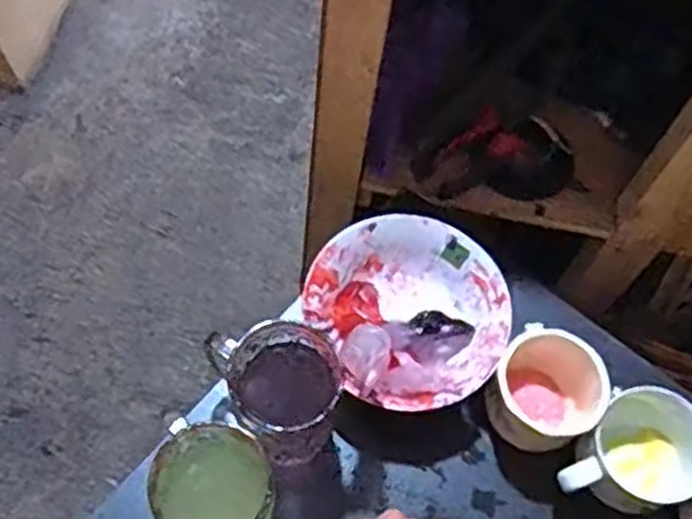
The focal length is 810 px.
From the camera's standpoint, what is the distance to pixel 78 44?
1.665 meters

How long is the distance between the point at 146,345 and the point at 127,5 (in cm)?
78.9

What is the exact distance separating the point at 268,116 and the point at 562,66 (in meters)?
0.919

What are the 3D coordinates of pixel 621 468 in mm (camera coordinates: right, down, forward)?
(208, 158, 623)

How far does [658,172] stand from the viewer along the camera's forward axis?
0.688m

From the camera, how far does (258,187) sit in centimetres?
154.7

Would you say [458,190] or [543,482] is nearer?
[543,482]

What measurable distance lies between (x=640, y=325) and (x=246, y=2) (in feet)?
3.914

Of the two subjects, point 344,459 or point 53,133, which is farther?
point 53,133

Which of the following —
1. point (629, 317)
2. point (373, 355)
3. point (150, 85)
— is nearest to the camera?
point (373, 355)

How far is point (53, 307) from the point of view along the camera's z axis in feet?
4.654

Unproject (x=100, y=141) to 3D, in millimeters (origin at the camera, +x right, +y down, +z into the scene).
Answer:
(-485, -234, 1587)

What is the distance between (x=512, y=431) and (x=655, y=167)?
0.262 meters

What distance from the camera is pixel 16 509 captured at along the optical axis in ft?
4.188

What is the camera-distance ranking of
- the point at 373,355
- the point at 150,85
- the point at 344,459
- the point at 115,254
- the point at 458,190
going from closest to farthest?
1. the point at 373,355
2. the point at 344,459
3. the point at 458,190
4. the point at 115,254
5. the point at 150,85

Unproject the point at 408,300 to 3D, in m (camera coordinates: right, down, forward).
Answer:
(0.051, 0.034, 0.676)

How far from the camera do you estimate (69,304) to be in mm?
1421

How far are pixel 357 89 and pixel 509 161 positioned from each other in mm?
187

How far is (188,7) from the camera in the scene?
5.793 ft

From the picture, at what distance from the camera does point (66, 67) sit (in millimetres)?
1630

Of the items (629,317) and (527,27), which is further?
(629,317)

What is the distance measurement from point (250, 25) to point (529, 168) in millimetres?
1140

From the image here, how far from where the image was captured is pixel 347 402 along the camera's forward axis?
2.054 feet
